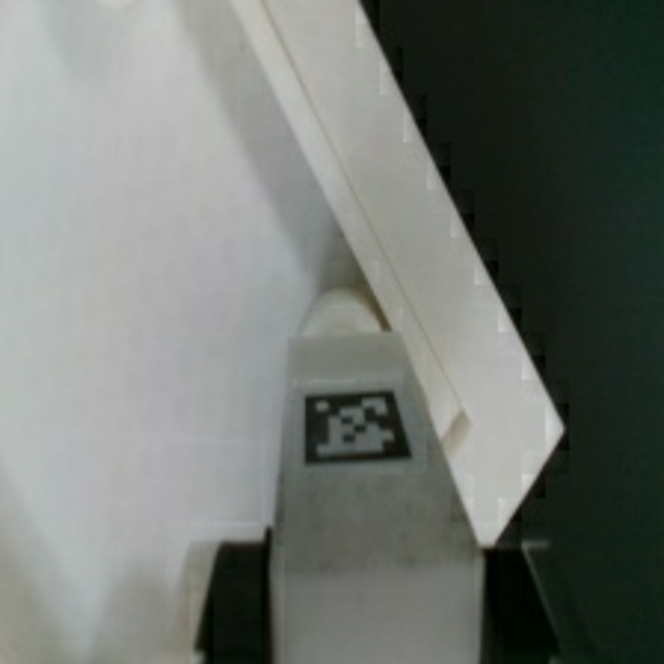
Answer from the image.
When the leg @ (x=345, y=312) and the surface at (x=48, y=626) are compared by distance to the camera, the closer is the leg @ (x=345, y=312).
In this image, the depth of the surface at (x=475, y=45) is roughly 16.0cm.
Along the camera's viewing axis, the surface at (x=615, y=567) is 17.2cm out.
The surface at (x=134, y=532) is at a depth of 17.2cm.
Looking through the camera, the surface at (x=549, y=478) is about 17.0cm away.
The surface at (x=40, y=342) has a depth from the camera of 16.7cm.
